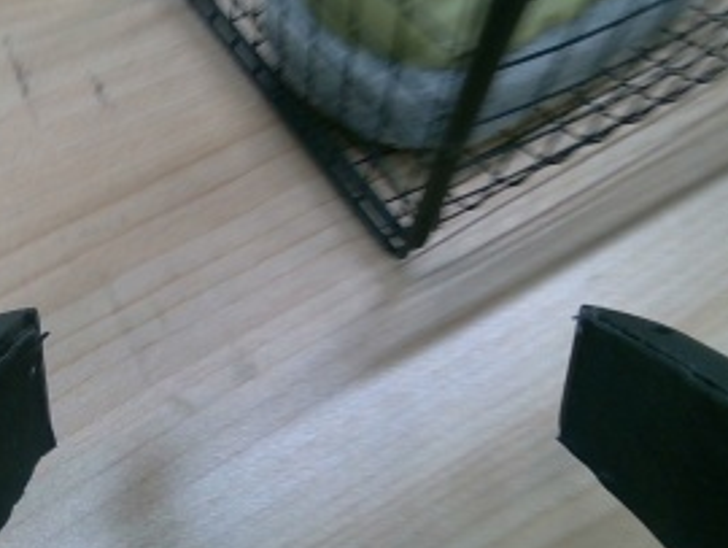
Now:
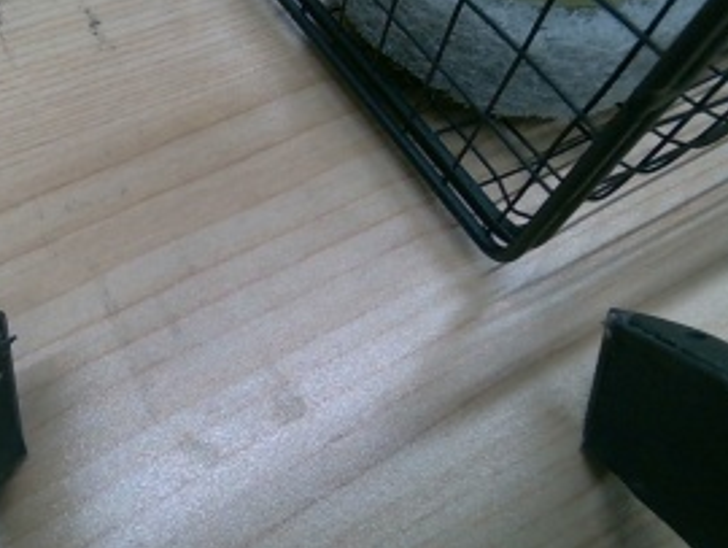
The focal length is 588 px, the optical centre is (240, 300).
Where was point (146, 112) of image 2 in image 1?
[140, 157]
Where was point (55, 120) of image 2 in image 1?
[71, 167]
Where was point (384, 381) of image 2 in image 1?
[315, 351]
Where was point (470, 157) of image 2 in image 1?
[380, 181]
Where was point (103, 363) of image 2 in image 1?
[111, 346]
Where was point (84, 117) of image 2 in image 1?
[93, 164]
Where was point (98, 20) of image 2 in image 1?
[102, 85]
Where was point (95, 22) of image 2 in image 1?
[100, 87]
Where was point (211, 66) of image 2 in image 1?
[189, 117]
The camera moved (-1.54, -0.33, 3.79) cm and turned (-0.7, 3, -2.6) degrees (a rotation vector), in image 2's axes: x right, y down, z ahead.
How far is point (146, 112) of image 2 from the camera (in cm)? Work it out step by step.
In image 1: (140, 157)
Lens distortion: small
With the camera's turn undone = (140, 157) rotated by (0.7, -3, 2.6) degrees = (115, 143)
Shift in x = 115 − 146 = -31 px
Pixels from centre = 115 − 240 = -125 px
Depth = (focal length × move right − pixels from centre × move ahead) ÷ shift = (588 × (-1.54) − (-125) × 3.79) ÷ (-31) = (-905.52 − (-473.75)) ÷ (-31) = -431.77 ÷ (-31) = 13.9 cm
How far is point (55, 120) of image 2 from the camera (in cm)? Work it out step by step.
In image 1: (71, 167)
Lens distortion: small
With the camera's turn undone = (71, 167) rotated by (0.7, -3, 2.6) degrees = (43, 149)
Shift in y = 149 − 120 = 29 px
Pixels from centre = 149 − 300 = -151 px
Depth = (focal length × move down − pixels from centre × move ahead) ÷ shift = (588 × (-0.33) − (-151) × 3.79) ÷ 29 = (-194.04 − (-572.29)) ÷ 29 = 378.25 ÷ 29 = 13.0 cm
